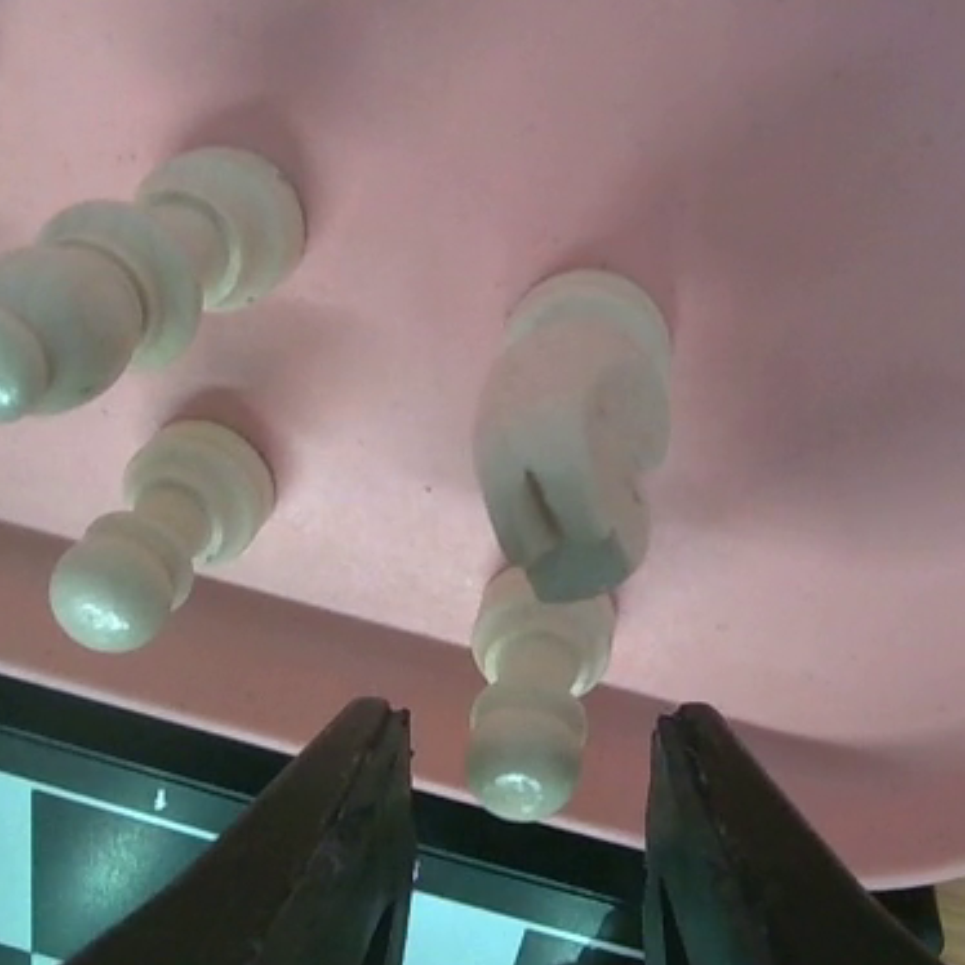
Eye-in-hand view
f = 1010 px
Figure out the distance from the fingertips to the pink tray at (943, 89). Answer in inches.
2.8 in
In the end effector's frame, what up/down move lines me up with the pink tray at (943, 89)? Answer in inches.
2.3 in up
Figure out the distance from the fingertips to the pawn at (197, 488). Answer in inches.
1.8 in
